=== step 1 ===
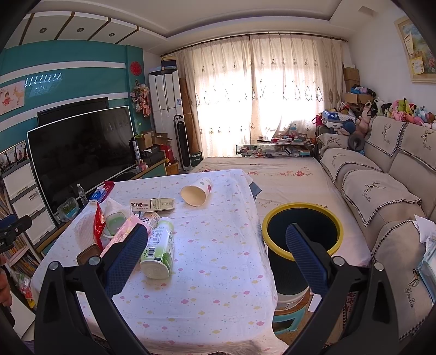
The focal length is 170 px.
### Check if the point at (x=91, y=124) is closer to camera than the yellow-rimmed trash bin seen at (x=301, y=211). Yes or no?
no

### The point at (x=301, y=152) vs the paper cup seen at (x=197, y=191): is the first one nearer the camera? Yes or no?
no

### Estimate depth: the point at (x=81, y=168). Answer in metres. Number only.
1.37

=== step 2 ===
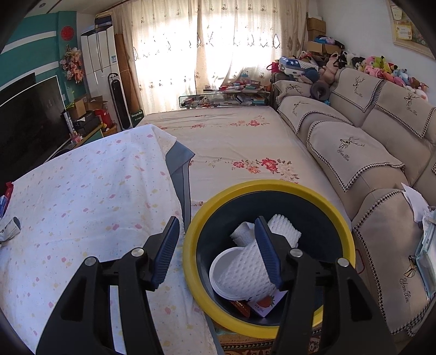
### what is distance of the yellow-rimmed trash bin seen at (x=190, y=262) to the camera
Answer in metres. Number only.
0.18

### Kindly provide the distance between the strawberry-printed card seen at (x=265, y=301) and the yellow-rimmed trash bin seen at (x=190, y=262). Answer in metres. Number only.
0.19

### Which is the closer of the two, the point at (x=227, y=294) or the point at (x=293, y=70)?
point at (x=227, y=294)

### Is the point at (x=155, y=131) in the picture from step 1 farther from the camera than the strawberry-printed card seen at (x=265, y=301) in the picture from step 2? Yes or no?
yes

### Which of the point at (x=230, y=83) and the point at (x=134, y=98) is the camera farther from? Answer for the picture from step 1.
point at (x=230, y=83)

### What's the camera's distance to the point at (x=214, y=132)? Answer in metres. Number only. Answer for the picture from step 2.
1.50

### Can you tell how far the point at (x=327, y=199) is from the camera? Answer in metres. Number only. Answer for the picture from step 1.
1.24

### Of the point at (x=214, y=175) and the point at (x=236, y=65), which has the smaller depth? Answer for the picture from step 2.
point at (x=214, y=175)

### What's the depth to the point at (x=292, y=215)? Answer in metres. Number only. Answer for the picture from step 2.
0.27

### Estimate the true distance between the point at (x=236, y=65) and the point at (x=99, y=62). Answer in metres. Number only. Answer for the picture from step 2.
2.04

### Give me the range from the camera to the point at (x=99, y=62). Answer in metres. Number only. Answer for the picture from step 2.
1.47

